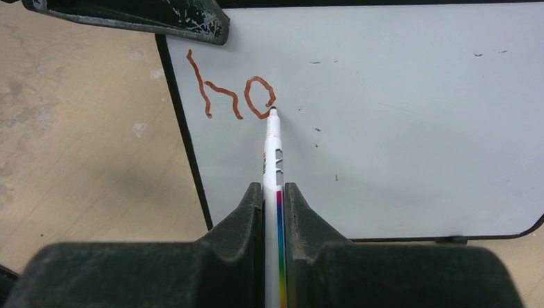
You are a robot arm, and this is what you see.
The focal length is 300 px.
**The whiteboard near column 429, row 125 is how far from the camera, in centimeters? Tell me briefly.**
I'd say 20.2 cm.

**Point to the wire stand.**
I can't answer that: there isn't a wire stand in the photo.

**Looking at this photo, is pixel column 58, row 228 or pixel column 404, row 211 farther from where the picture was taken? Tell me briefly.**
Pixel column 58, row 228 is farther.

